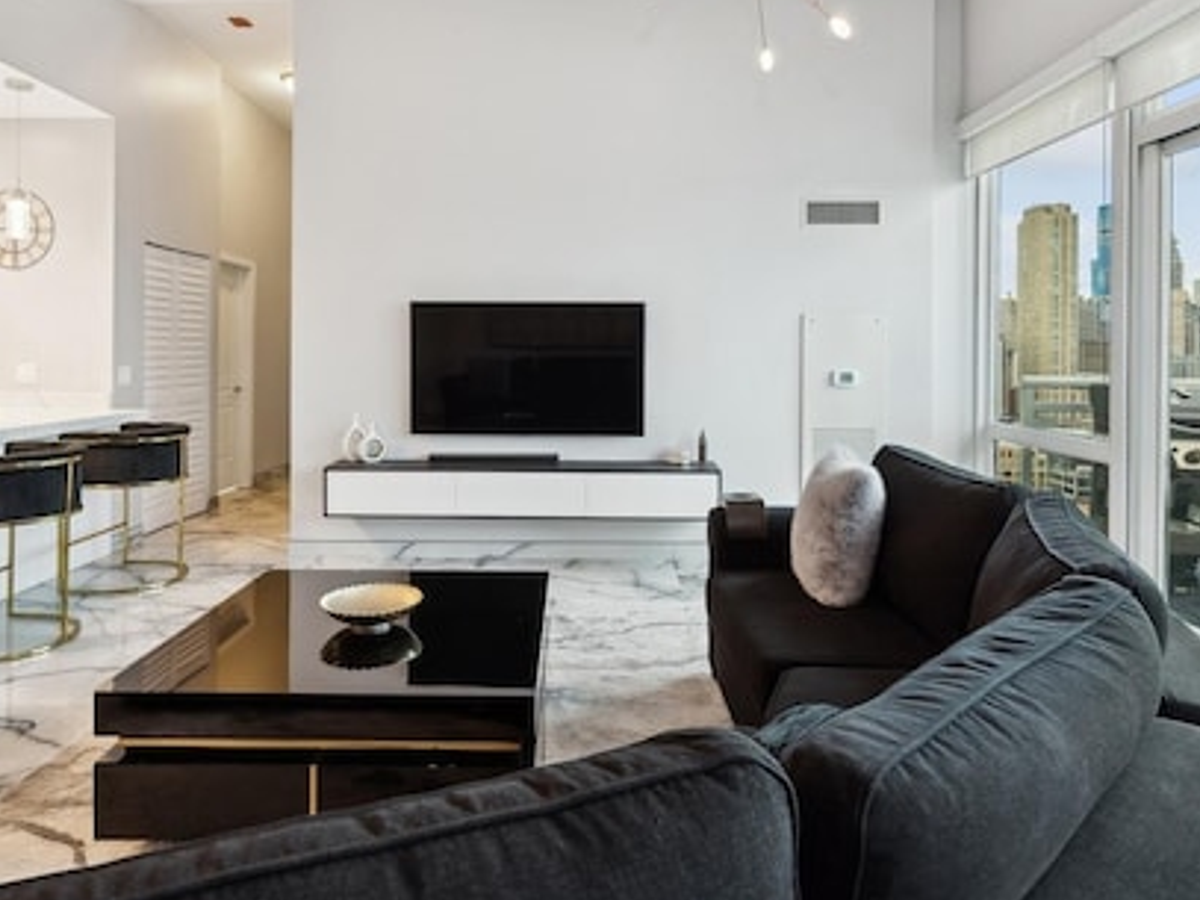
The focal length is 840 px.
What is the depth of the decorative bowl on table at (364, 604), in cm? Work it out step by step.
Edge pixels: (318, 603), (423, 600)
Actual size ≈ 28.5 cm
Apparent size = √((423 − 318)² + (603 − 600)²) = 105 px
Depth = focal length × actual size ÷ apparent size = 840 × 28.5 ÷ 105 = 228.0 cm
